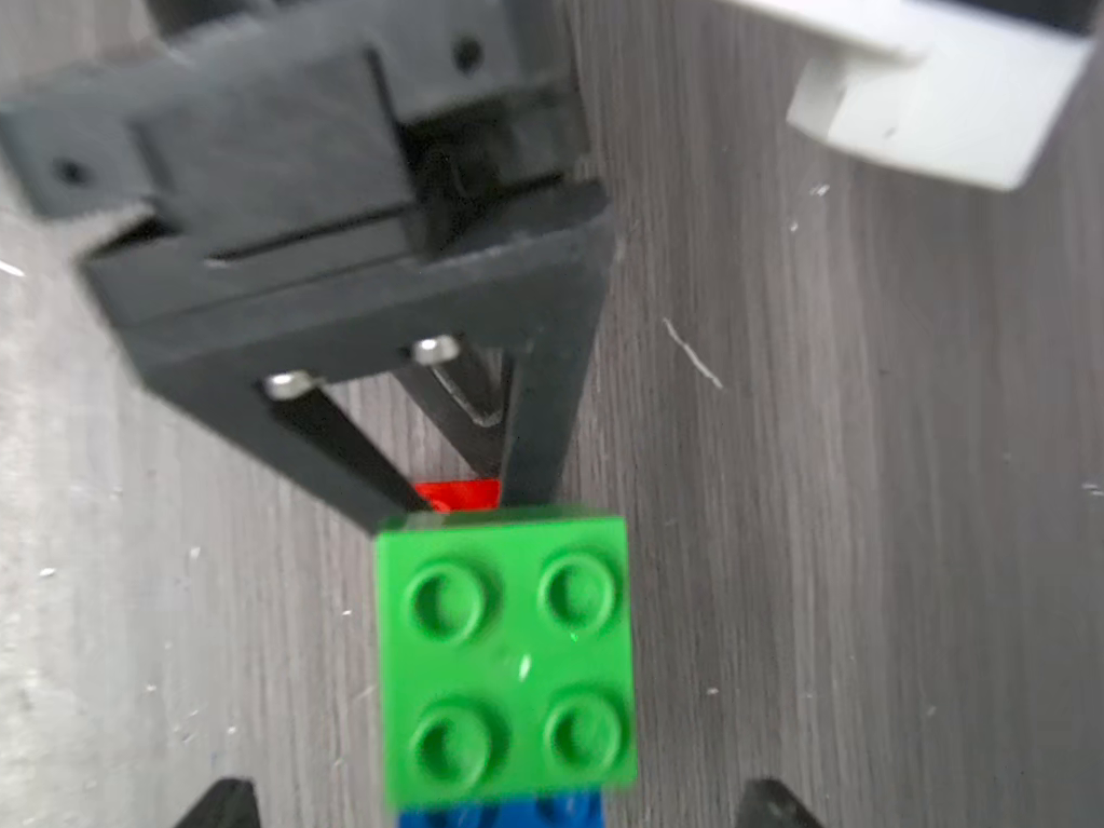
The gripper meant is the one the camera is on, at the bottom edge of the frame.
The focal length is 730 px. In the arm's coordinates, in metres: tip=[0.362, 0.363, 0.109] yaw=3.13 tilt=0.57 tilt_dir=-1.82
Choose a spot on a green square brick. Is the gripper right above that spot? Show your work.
Green square brick: pixel (500, 591)
Going straight down, the gripper lands at: (519, 788)
Error right in the image: about -0.004 m
Error up in the image: about 0.028 m
Image right, in the arm's axes = (cos(yaw), sin(yaw)) = (cos(3.13), sin(3.13)) = (-1.000, 0.012)
Image up, in the arm's axes = (-sin(yaw), cos(yaw)) = (-0.012, -1.000)
Move = error right * image right + error up * image up = -0.004 * (-1.000, 0.012) + 0.028 * (-0.012, -1.000) = (0.004, -0.028) m
New position = tip + move = (0.362, 0.363) + (0.004, -0.028) = (0.366, 0.335) m
Distance to move = sqrt(0.004^2 + (-0.028)^2) = 0.028 m
Lined up (within 0.02 m)? 0.028 >= 0.02, so no
